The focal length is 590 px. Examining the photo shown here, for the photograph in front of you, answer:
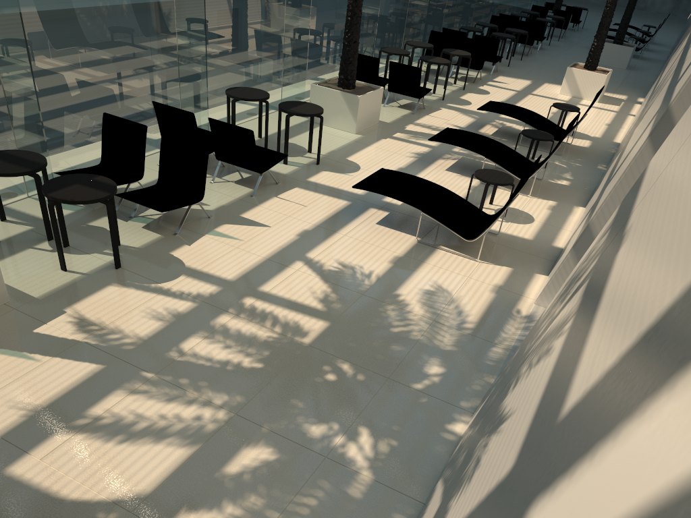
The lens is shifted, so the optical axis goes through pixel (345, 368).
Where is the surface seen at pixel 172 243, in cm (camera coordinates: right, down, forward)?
(-197, -142, 668)

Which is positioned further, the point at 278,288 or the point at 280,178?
the point at 280,178

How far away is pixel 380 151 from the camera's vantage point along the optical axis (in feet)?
33.0

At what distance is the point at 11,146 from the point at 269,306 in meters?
3.72

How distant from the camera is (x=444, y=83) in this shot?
48.1ft

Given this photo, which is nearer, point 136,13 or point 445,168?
point 136,13

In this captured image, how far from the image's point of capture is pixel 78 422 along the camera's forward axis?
14.4ft

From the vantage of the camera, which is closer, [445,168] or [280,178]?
[280,178]

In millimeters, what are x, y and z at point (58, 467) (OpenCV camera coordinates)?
(-1968, 681, 4033)

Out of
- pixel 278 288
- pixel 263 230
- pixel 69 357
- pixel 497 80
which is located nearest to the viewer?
pixel 69 357

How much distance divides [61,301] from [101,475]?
7.53 ft

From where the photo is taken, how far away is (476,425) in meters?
4.01

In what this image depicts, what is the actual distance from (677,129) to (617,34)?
20.0 metres

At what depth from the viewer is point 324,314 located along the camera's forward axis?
5.90m

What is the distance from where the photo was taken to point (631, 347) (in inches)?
52.6

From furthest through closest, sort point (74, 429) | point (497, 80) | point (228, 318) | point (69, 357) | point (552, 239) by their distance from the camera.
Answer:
point (497, 80), point (552, 239), point (228, 318), point (69, 357), point (74, 429)

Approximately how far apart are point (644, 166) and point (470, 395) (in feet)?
8.68

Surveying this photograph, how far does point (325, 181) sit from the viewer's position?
28.5ft

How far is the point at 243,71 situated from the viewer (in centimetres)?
989

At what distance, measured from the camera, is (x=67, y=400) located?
14.9 feet

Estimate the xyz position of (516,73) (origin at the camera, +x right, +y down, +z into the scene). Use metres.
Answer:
(4.87, -8.39, 16.74)

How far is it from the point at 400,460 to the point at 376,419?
18.3 inches

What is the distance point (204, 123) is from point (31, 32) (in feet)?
8.97
